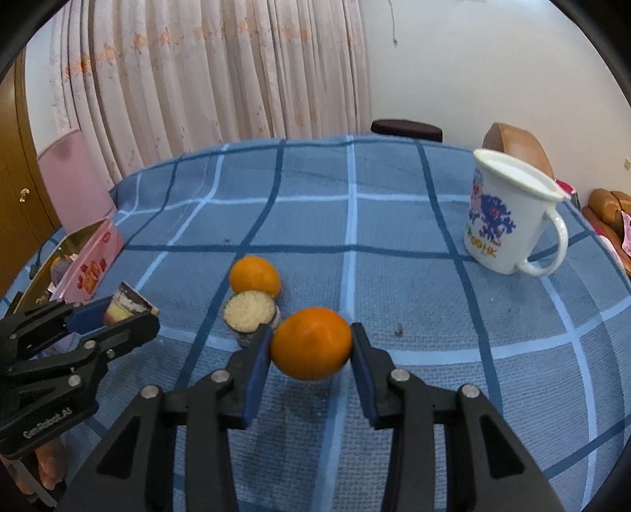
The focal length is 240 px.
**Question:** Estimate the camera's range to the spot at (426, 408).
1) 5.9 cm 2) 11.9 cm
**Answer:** 1

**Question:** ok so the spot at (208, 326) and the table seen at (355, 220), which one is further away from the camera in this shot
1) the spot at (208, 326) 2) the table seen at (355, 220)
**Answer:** 2

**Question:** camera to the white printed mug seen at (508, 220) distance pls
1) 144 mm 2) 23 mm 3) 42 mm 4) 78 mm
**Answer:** 1

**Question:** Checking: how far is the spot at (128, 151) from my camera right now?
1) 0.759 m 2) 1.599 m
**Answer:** 1

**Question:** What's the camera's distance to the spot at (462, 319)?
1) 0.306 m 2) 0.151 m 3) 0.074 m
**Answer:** 2

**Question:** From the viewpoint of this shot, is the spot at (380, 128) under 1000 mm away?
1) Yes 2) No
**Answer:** 2

